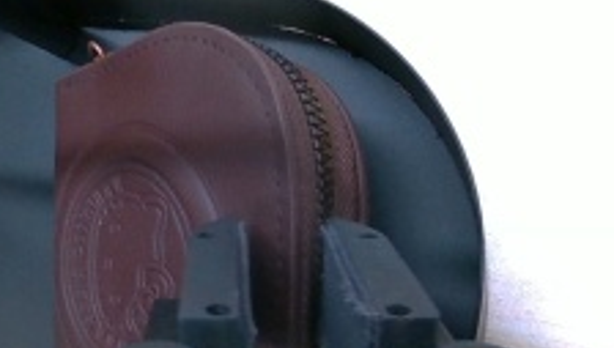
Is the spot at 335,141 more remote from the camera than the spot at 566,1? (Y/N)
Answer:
N
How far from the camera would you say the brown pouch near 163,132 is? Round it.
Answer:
Looks like 14 cm.
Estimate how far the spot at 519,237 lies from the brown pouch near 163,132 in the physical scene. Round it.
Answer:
Around 9 cm.
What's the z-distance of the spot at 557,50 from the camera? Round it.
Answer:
It's roughly 15 cm from the lens.
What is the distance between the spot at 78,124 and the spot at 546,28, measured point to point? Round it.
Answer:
Just about 12 cm.
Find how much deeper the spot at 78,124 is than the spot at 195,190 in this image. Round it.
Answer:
It's 4 cm farther away.
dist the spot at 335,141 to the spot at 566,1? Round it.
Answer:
Somewhere around 7 cm.
